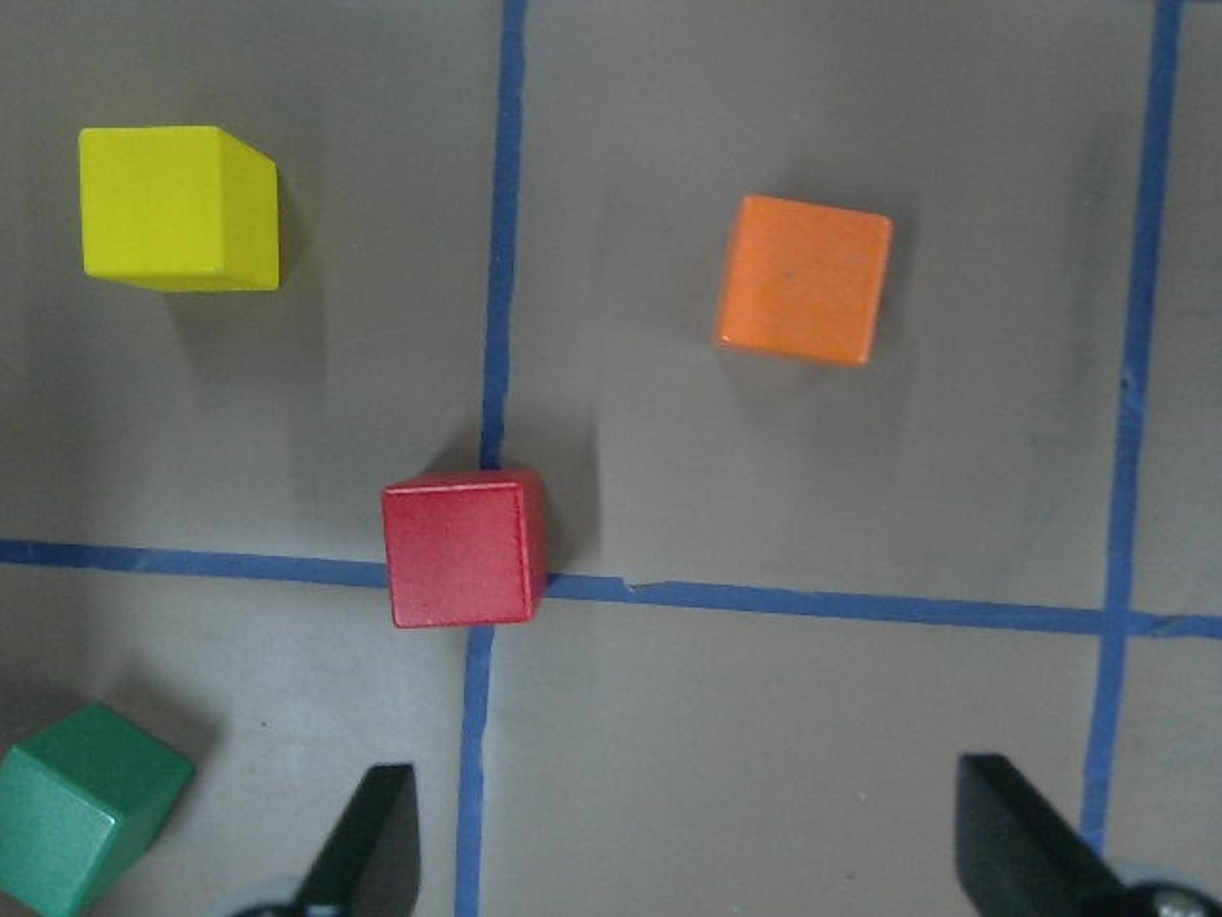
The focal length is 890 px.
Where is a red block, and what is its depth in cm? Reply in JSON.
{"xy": [464, 533], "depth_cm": 29.9}
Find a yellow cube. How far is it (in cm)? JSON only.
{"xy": [180, 218], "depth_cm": 29.4}
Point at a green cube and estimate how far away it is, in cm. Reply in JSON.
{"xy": [90, 788], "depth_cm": 31.5}
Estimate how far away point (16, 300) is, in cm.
34.9
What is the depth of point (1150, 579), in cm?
34.2
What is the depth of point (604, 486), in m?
0.347
